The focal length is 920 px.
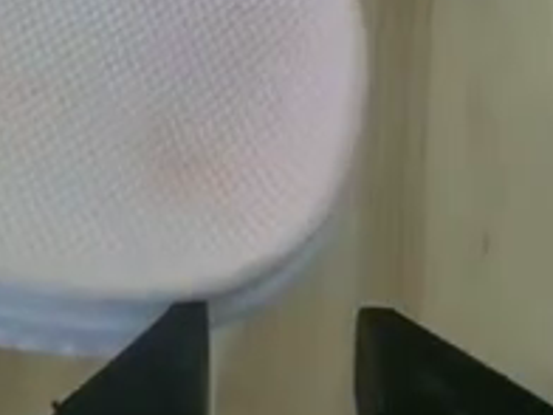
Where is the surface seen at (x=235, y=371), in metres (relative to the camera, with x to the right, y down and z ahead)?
(-0.014, 0.054, 0.302)

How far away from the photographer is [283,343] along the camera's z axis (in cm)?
31.4

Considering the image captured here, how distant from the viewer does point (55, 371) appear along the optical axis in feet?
0.902

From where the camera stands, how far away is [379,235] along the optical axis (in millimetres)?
347

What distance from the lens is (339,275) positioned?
33.3 cm

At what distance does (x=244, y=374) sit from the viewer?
30.3 cm

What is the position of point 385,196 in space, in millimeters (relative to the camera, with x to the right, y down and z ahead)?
(41, -5, 355)

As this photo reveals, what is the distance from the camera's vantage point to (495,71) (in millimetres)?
406

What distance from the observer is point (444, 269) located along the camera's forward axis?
354 millimetres

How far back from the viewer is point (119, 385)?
82 millimetres

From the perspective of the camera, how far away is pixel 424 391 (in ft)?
0.273
